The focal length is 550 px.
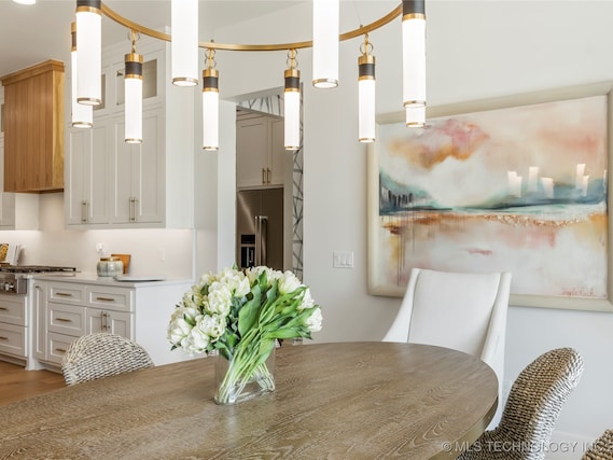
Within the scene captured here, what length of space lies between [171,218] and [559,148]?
2971mm

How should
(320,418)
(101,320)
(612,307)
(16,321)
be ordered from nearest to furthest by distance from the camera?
1. (320,418)
2. (612,307)
3. (101,320)
4. (16,321)

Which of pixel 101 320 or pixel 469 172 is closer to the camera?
pixel 469 172

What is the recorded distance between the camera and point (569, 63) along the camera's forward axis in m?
2.99

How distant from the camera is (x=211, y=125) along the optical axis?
86.3 inches

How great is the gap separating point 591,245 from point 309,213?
186 centimetres

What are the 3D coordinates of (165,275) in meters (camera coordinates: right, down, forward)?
(-1.27, 0.41, 4.91)

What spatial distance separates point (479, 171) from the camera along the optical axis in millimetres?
3239

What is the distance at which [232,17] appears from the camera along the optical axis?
4.29 m

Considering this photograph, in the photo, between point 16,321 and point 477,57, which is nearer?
point 477,57

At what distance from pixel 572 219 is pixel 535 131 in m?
0.52

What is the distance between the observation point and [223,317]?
4.87ft

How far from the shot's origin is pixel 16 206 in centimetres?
608

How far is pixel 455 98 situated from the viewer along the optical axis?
3.36 m

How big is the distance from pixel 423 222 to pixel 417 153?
1.44 feet

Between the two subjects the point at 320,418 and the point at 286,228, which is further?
the point at 286,228

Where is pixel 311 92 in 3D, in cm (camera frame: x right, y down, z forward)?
(4, -101, 402)

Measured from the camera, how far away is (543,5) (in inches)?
121

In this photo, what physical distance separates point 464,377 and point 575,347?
1.34m

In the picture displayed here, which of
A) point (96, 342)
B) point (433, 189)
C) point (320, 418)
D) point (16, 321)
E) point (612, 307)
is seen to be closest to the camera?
point (320, 418)

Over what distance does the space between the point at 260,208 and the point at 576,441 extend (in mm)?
3711

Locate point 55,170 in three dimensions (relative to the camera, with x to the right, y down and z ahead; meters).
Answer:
(-2.56, -0.60, 5.54)

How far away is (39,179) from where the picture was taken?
18.5 feet
